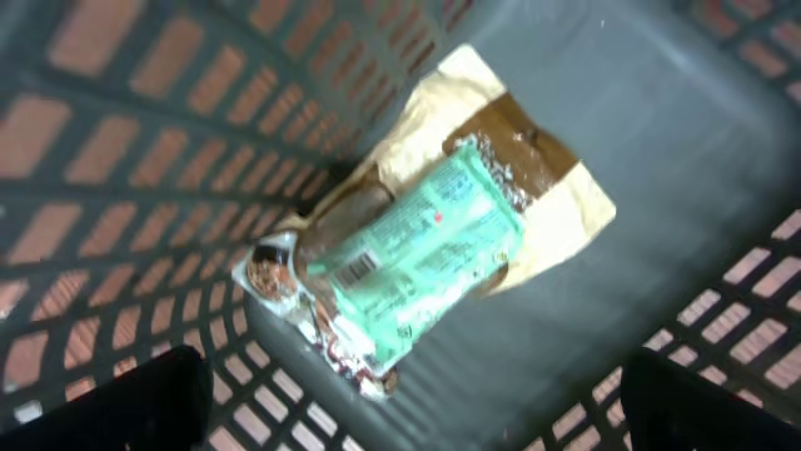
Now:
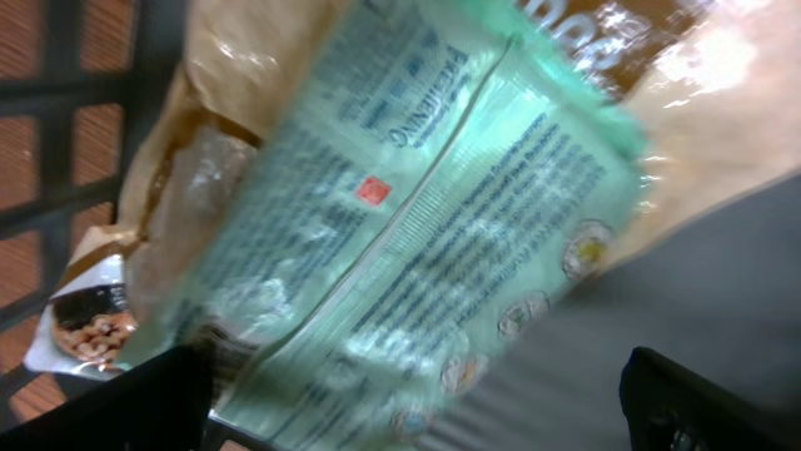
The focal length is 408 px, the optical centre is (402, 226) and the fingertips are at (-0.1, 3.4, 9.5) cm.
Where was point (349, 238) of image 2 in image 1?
[429, 230]
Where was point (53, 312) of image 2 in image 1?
[254, 251]
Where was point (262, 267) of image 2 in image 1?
[396, 233]
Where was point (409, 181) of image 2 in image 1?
[452, 216]
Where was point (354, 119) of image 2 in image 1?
[439, 194]
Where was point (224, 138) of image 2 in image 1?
[387, 190]
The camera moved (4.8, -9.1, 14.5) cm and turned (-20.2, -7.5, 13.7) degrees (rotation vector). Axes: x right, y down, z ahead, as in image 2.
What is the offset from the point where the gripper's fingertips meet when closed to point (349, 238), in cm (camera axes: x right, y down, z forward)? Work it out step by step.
Match in image 1: (429, 230)
Lens distortion: small
Without the rotation = (429, 230) rotated by (20.2, 7.5, -13.7) degrees = (469, 66)
Parallax in y = 66 − 238 = -172 px
Pixels from centre = 66 − 226 = -160 px
Depth = (focal length × move down − pixels from centre × move ahead) ÷ parallax = (408 × (-9.1) − (-160) × 14.5) ÷ (-172) = (-3712.8 − (-2320)) ÷ (-172) = -1392.8 ÷ (-172) = 8.1 cm
Right of the camera = (x − centre x) × depth ÷ focal length = (349 − 402) × 8.1 ÷ 408 = -1.1 cm
Down from the camera = (y − centre y) × depth ÷ focal length = (238 − 226) × 8.1 ÷ 408 = 0.2 cm
From the fingertips = (right, down, depth) − fingertips = (-1.1, 0.2, 8.1) − (-0.1, 3.4, 9.5) = (-1.0, -3.2, -1.4) cm
Is that point where the fingertips would close? no
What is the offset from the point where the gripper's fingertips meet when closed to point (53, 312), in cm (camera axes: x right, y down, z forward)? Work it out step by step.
Match in image 1: (254, 251)
Lens distortion: small
Without the rotation = (254, 251) rotated by (20.2, 7.5, -13.7) degrees = (302, 135)
Parallax in x = 302 − 53 = 249 px
Pixels from centre = 302 − 402 = -100 px
Depth = (focal length × move right − pixels from centre × move ahead) ÷ parallax = (408 × 4.8 − (-100) × 14.5) ÷ 249 = (1958.4 − (-1450)) ÷ 249 = 3408.4 ÷ 249 = 13.7 cm
Right of the camera ≈ -11.9 cm
Down from the camera ≈ 2.9 cm
From the fingertips = (right, down, depth) − fingertips = (-11.9, 2.9, 13.7) − (-0.1, 3.4, 9.5) = (-11.8, -0.5, 4.2) cm
Is that point where the fingertips would close? no
